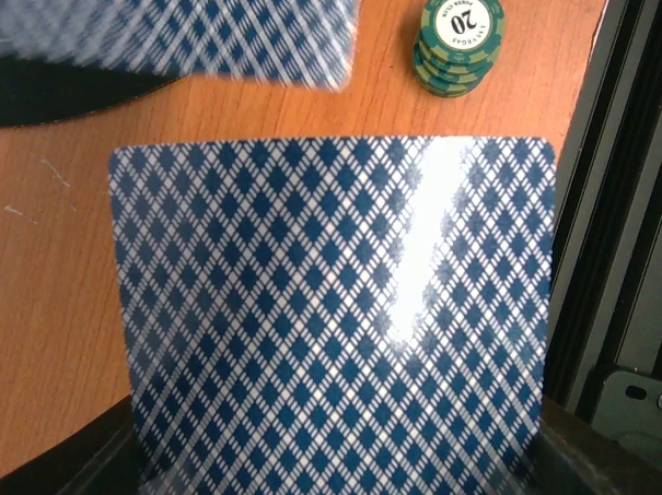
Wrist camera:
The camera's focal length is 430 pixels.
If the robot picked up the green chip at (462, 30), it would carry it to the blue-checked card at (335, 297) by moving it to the left in the frame.
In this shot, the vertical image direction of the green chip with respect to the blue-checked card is up.
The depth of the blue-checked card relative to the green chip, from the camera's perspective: closer.
